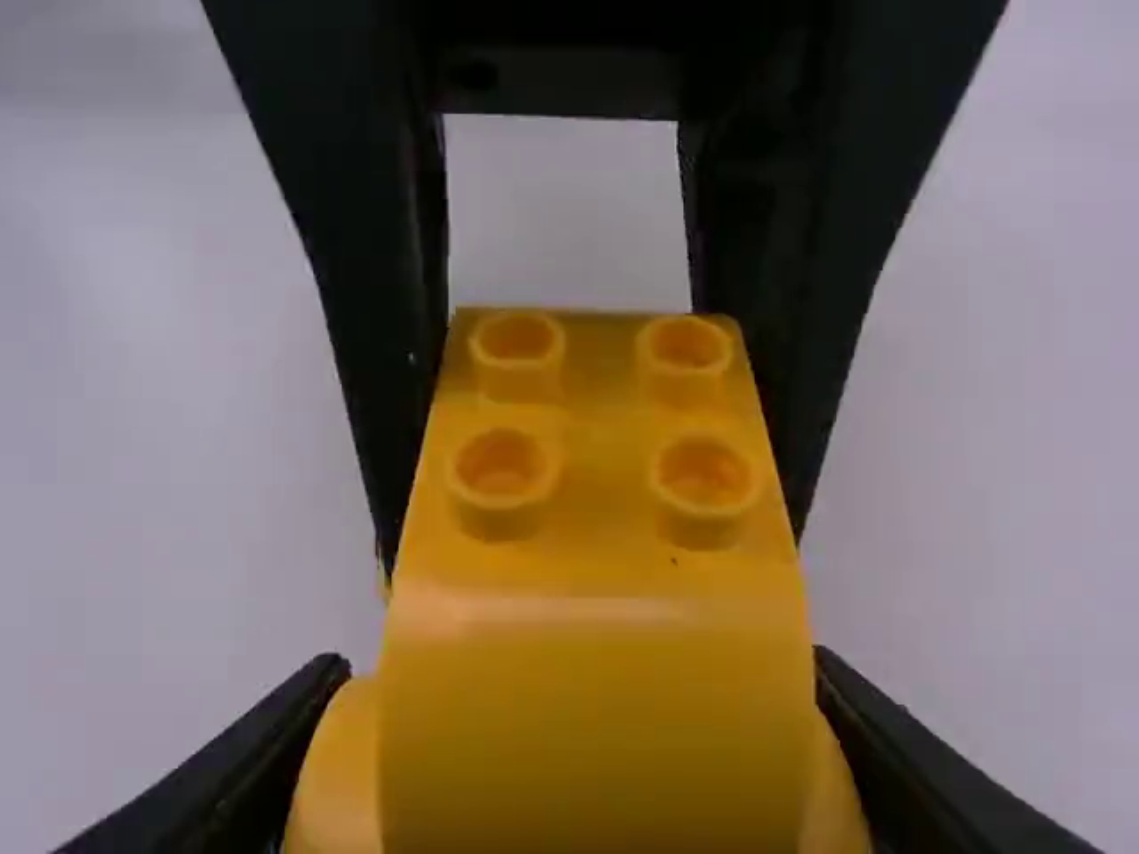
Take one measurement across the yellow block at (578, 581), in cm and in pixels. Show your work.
Physical span ≈ 3.4 cm
Edge pixels: (395, 581), (799, 581)
Apparent span = 799 - 395 = 404 px
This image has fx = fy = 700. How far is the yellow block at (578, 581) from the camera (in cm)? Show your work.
Distance from the camera = focal length × physical span / apparent span = 700 × 3.4 / 404 = 5.9 cm
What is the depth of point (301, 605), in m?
0.118
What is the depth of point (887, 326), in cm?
17.6
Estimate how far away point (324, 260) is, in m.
0.066
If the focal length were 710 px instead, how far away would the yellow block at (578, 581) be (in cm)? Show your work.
Distance from the camera = focal length × physical span / apparent span = 710 × 3.4 / 404 = 6.0 cm
